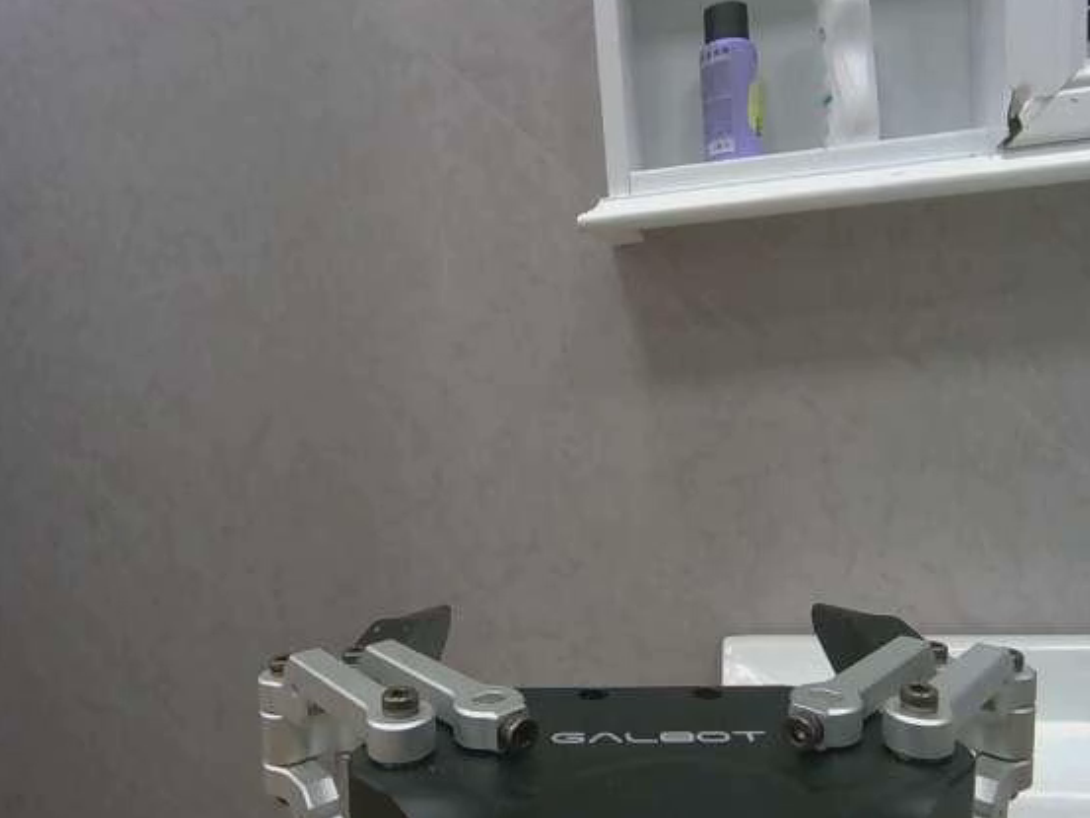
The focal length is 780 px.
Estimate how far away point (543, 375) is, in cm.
72.2
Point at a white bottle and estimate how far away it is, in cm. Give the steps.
Location: (846, 32)
Endpoints: (823, 52), (872, 48)
Apparent size = √((872 - 823)² + (52 - 48)²) = 49 px
Physical size ≈ 3.4 cm
Depth = focal length · physical size / apparent size = 780 · 3.4 / 49 = 54.1 cm
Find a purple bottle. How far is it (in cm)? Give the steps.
Location: (728, 62)
Endpoints: (727, 3), (734, 156)
Apparent size = √((734 - 727)² + (156 - 3)²) = 153 px
Physical size ≈ 11.6 cm
Depth = focal length · physical size / apparent size = 780 · 11.6 / 153 = 59.1 cm
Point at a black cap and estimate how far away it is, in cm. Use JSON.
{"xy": [728, 16], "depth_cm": 58.1}
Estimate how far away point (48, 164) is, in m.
0.79
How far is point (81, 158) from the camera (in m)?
0.78
